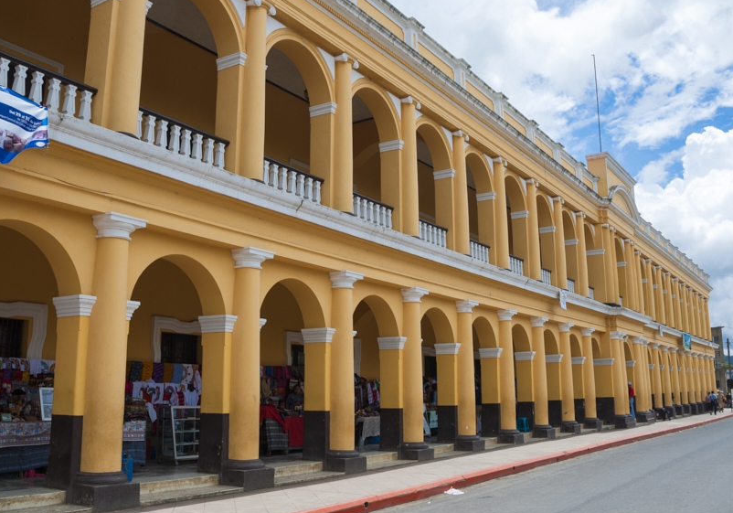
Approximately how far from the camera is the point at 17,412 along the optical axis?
9.80 metres

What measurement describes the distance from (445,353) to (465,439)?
1975mm

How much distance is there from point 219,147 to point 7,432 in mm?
4862

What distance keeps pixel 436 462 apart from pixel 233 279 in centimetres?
600

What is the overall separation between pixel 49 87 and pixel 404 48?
329 inches

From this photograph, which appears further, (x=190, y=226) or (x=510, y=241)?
(x=510, y=241)

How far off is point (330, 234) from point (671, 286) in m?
32.0

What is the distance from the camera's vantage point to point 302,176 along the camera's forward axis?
12.4 metres

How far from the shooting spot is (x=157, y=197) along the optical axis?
9481 millimetres

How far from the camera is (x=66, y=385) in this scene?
8633mm

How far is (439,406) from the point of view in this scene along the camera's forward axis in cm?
1658

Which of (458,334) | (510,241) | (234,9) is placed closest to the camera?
(234,9)

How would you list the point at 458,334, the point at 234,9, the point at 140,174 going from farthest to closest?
1. the point at 458,334
2. the point at 234,9
3. the point at 140,174

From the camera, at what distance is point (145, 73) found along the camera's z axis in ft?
43.1

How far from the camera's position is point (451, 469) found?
12.8 m

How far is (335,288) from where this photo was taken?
12.9 m

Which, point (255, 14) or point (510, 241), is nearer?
point (255, 14)

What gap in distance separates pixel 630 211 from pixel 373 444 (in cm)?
2059

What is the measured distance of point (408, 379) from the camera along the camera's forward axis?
14.5m

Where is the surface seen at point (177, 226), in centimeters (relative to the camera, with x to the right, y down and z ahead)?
(-262, -42, 975)

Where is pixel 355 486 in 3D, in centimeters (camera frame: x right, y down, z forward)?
(-17, 346, 1079)

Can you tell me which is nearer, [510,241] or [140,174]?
[140,174]

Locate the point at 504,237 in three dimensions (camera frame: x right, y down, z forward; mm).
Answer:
(3713, -523, 19225)
